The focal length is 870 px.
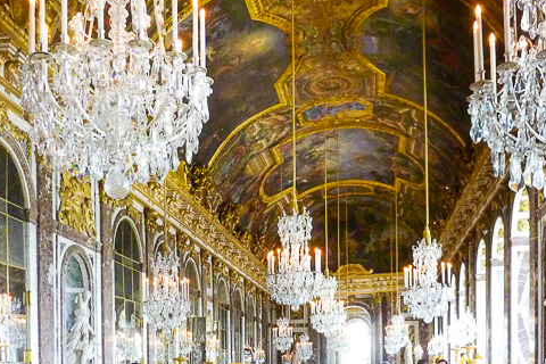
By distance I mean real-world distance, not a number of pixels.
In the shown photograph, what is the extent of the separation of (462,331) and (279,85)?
8406 mm

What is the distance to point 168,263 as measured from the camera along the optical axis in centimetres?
1723

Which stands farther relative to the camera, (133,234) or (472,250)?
(472,250)

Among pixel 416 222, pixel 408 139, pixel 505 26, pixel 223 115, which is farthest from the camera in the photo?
pixel 416 222

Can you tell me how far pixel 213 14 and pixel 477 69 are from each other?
12095mm

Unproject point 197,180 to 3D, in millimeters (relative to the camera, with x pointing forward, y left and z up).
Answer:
(24909, 2170, 50)

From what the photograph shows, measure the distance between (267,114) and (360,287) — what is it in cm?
2241

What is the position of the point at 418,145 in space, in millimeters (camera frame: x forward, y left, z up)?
(29674, -4935, 1260)

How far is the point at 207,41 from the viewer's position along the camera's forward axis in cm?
1938

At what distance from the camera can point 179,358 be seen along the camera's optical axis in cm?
1689

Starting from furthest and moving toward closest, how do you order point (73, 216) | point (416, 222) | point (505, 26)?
point (416, 222) → point (73, 216) → point (505, 26)

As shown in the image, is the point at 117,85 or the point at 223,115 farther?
the point at 223,115

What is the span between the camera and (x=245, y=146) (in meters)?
27.2

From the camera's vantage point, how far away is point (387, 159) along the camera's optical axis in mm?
33533

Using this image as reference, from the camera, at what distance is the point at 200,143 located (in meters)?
23.9

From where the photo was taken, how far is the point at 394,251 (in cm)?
4479

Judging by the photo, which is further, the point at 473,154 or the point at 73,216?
the point at 473,154

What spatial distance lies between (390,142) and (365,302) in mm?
17177

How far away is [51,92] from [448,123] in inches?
761

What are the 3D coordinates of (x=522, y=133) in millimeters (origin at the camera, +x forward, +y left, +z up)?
(6117, -1749, 339)

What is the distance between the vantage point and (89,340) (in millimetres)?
15468

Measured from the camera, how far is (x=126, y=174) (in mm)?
6908

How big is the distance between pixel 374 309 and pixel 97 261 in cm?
3150
